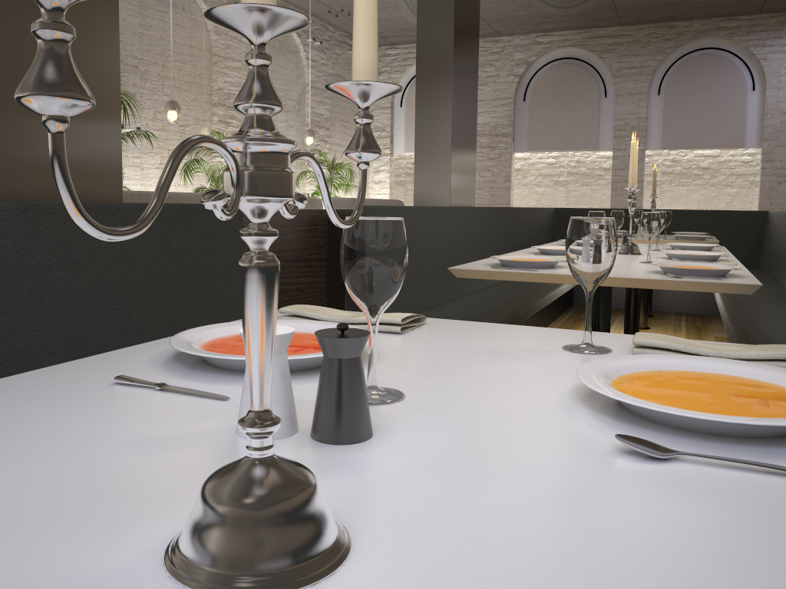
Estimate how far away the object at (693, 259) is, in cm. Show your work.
Edge pixels: (670, 258), (717, 259)
Physical span ≈ 21.9 cm
Span in the image = sqrt((717 - 670)^2 + (259 - 258)^2) = 47 px
Focal length ≈ 680 px
Distance from the camera = focal length * physical span / span in the image = 680 * 21.9 / 47 = 316.9 cm
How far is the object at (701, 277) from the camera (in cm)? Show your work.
Edge pixels: (665, 274), (721, 278)
Physical span ≈ 19.9 cm
Span in the image = sqrt((721 - 665)^2 + (278 - 274)^2) = 56 px
Distance from the camera = focal length * physical span / span in the image = 680 * 19.9 / 56 = 241.6 cm
